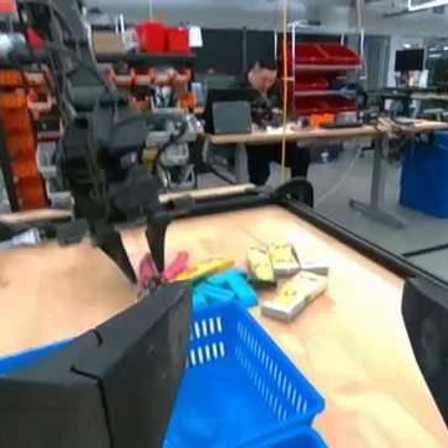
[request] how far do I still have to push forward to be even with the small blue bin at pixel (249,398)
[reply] 167 mm
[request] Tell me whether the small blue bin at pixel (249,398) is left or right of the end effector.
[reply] Left
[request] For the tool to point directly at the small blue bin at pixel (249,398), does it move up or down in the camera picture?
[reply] Down
